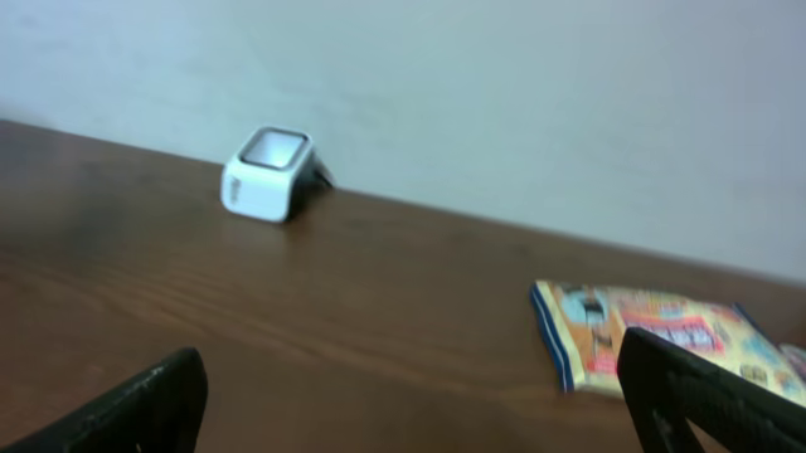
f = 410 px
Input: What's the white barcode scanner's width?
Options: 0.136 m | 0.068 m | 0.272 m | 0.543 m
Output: 0.136 m
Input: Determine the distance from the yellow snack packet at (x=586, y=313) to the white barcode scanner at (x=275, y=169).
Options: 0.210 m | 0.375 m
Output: 0.375 m
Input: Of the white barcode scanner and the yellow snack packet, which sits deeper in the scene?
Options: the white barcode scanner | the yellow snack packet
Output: the white barcode scanner
